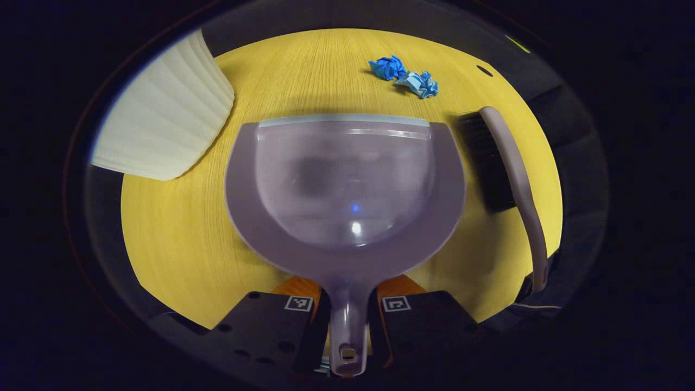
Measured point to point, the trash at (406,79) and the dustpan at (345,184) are 14 centimeters apart.
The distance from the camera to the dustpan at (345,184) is 15 centimeters.
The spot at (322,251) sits 13 centimeters from the camera.
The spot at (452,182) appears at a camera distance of 13 centimeters.
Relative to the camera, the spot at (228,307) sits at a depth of 13 centimeters.
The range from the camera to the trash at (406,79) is 13 centimeters.
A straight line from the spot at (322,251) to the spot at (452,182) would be 13 centimeters long.
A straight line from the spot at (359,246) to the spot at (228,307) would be 18 centimeters long.
